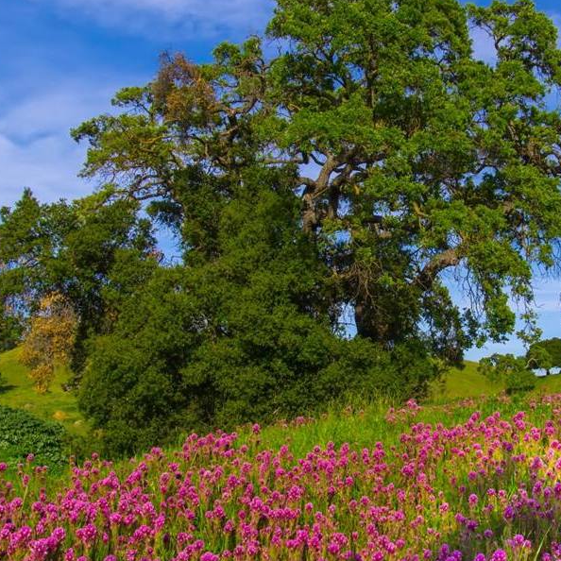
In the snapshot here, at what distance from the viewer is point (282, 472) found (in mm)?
7371

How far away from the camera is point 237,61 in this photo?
2404 centimetres

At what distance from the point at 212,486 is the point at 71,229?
18.0 m

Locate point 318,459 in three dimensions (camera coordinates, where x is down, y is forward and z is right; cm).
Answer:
(202, 794, 43)

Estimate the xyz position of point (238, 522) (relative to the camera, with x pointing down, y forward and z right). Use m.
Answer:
(2.10, 6.15, -0.36)

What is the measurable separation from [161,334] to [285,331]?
10.3 ft

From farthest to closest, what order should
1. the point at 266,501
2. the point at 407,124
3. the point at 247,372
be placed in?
the point at 407,124, the point at 247,372, the point at 266,501

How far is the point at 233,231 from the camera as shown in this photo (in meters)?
20.1

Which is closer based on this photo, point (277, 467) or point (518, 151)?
point (277, 467)

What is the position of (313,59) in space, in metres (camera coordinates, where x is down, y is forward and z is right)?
(-6.82, 21.66, 1.01)

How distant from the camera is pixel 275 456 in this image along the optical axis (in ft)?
28.8

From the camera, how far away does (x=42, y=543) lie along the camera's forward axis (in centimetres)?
485

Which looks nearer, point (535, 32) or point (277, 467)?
point (277, 467)

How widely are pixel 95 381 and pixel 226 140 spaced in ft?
31.6

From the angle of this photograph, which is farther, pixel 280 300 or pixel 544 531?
pixel 280 300

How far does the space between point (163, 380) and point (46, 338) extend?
695 cm

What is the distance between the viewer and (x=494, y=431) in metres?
8.68

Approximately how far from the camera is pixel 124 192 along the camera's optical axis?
23.8 m

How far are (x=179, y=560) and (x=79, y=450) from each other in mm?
14468

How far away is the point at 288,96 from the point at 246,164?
116 inches

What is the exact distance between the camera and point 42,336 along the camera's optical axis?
23047mm

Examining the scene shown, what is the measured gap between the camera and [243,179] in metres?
21.5

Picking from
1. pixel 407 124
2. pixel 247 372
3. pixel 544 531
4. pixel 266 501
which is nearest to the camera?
pixel 544 531
